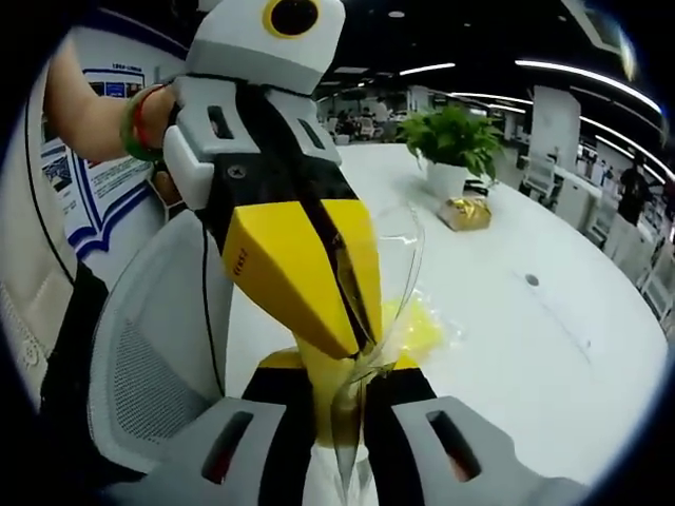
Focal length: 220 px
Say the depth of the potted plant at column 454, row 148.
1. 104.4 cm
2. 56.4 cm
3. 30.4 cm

2

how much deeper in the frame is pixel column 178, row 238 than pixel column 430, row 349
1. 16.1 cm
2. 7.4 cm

2

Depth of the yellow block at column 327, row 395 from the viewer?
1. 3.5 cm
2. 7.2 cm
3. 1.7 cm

2

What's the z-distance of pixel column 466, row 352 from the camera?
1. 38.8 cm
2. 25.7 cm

2

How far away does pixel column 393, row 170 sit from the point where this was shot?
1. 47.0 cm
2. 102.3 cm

2

